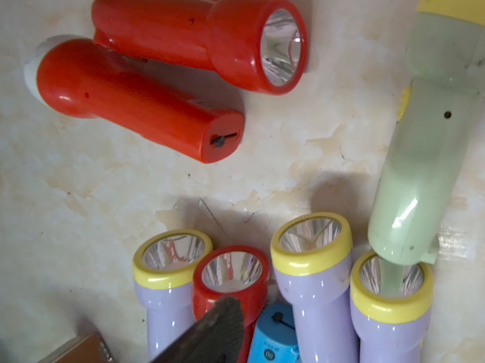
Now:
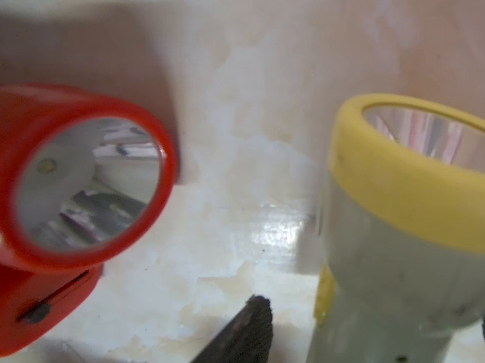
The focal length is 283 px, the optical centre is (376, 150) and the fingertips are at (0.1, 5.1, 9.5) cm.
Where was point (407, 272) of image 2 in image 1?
[456, 40]
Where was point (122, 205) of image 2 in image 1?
[286, 67]
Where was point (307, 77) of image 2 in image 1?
out of view
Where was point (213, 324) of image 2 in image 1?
[310, 176]
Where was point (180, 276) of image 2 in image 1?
[294, 139]
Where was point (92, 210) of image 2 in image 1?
[275, 65]
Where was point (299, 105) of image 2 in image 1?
[386, 16]
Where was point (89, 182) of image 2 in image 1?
[272, 51]
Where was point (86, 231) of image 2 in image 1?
[273, 73]
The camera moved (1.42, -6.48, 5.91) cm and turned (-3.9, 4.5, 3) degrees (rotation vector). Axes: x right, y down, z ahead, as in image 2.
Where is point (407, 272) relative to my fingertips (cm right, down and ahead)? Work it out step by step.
Match in image 1: (456, 40)
Lens distortion: small, but non-square pixels can throw off triangulation
Estimated depth ≈ 4.8 cm
Right of the camera ≈ 0.5 cm
Down from the camera ≈ 1.9 cm
From the fingertips = (right, down, depth) − fingertips = (0.5, 1.9, 4.8) − (0.1, 5.1, 9.5) = (0.4, -3.2, -4.7) cm
Between the fingers? no
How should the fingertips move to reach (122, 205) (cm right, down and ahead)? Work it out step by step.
Match in image 1: (286, 67)
Lens distortion: small, but non-square pixels can throw off triangulation
Estimated depth ≈ 8.5 cm
Right of the camera = (x − centre x) × depth ÷ focal length = (122 − 376) × 8.5 ÷ 283 = -7.6 cm
Down from the camera = (y − centre y) × depth ÷ focal length = (205 − 150) × 8.5 ÷ 283 = 1.7 cm
From the fingertips = (right, down, depth) − fingertips = (-7.6, 1.7, 8.5) − (0.1, 5.1, 9.5) = (-7.7, -3.4, -1.0) cm
Between the fingers? no
